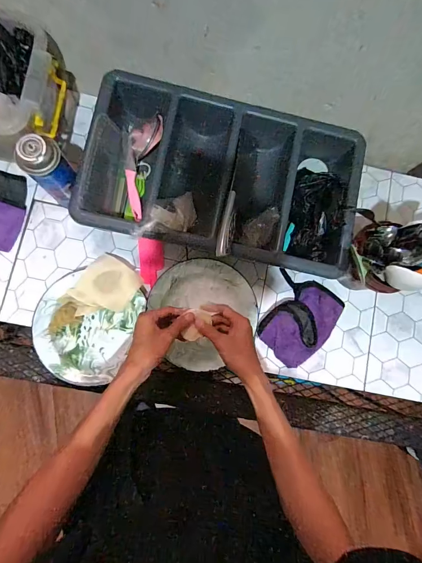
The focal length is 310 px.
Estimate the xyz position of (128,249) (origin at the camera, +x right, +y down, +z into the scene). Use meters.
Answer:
(-0.171, -0.067, 0.645)

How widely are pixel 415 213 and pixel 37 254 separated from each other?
0.84 metres

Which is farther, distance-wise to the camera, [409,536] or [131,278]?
[409,536]

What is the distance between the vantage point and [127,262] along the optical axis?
0.64 metres

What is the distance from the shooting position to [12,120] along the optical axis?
494 mm

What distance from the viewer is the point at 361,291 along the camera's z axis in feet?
2.22

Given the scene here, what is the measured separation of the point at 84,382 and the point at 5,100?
1.579ft

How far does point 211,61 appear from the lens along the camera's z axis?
54.6 centimetres

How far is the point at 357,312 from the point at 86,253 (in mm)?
587

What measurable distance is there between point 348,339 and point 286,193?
0.34 m

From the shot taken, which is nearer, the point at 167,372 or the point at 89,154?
the point at 89,154

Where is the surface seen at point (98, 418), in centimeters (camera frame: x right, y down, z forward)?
(-14.4, 17.5, 39.9)

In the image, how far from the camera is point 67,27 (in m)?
0.55

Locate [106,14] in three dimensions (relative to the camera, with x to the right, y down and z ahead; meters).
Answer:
(-0.179, -0.455, 0.533)

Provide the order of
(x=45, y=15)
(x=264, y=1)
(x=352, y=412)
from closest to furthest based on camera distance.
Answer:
(x=264, y=1) → (x=45, y=15) → (x=352, y=412)

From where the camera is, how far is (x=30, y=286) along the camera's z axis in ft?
2.02

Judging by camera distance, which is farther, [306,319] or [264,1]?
[306,319]

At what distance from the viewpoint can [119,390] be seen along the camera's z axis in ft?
1.39

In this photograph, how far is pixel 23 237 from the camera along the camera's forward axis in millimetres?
628

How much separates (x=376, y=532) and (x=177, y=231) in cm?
165.7

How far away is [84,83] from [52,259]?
356 millimetres

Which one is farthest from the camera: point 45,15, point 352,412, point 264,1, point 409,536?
point 409,536

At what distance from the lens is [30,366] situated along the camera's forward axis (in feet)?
1.98
